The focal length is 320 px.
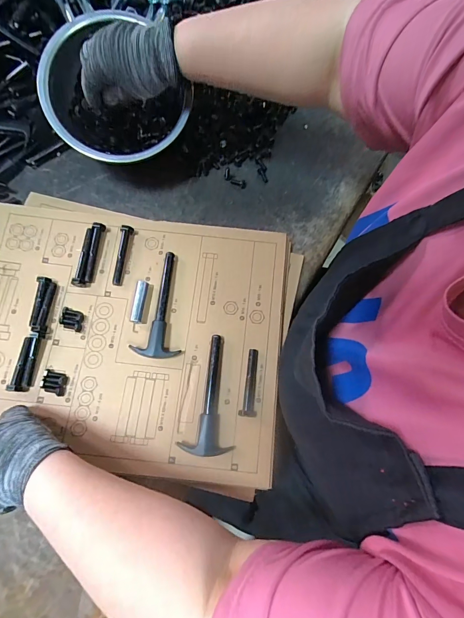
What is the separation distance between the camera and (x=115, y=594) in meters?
0.201

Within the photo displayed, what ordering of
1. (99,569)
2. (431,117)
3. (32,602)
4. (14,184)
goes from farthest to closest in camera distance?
(14,184) → (32,602) → (431,117) → (99,569)

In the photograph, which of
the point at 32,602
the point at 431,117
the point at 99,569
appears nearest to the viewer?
the point at 99,569

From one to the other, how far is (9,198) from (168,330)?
303 mm

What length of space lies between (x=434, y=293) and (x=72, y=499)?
0.294 metres

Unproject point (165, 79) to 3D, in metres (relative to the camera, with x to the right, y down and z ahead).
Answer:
(-0.071, -0.245, 0.345)

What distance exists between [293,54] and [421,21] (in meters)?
0.112

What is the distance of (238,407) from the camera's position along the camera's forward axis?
0.354 m

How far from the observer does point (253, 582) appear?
0.603 ft

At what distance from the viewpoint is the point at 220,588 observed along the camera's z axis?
0.197 m

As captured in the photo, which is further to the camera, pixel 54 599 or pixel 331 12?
pixel 54 599

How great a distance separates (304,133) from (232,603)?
54.3cm

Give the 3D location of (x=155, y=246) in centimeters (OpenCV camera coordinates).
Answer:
(-9.8, -8.0, 40.8)

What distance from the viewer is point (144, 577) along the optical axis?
20.1cm

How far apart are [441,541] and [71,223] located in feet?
1.511

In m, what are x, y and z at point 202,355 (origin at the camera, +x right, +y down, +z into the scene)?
(-0.035, 0.056, 0.371)

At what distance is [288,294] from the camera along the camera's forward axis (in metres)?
0.402

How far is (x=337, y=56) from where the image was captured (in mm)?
300

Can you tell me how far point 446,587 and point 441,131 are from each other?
0.835 ft

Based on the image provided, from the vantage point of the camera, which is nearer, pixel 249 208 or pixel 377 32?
pixel 377 32

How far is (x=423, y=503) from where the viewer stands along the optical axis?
0.142 metres

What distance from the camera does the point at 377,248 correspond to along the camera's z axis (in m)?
0.254

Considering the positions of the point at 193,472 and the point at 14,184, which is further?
the point at 14,184
